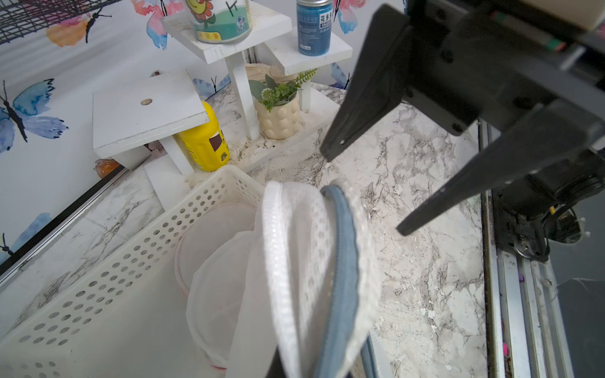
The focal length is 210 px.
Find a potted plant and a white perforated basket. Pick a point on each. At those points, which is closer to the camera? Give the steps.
Potted plant: at (276, 104), depth: about 42.3 cm
White perforated basket: at (112, 327), depth: about 29.8 cm
Comparison: 29.8 < 42.3
Answer: white perforated basket
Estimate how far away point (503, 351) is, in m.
0.290
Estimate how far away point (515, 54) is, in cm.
8.5
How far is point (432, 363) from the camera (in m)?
0.282
